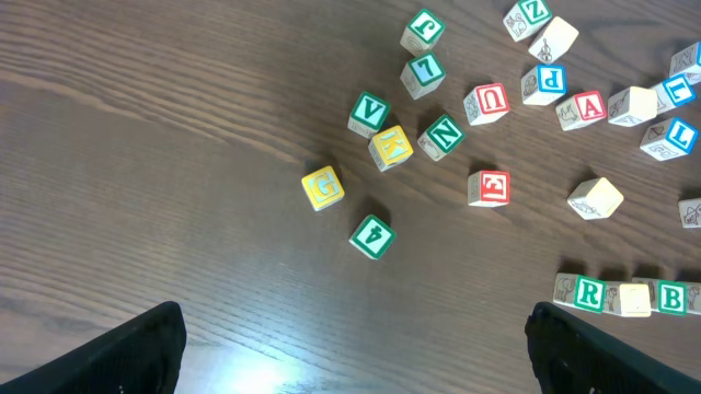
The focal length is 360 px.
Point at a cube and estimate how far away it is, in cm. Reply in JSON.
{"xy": [595, 200], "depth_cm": 34.4}
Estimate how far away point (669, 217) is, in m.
0.382
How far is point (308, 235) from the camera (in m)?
0.341
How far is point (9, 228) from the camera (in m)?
0.317
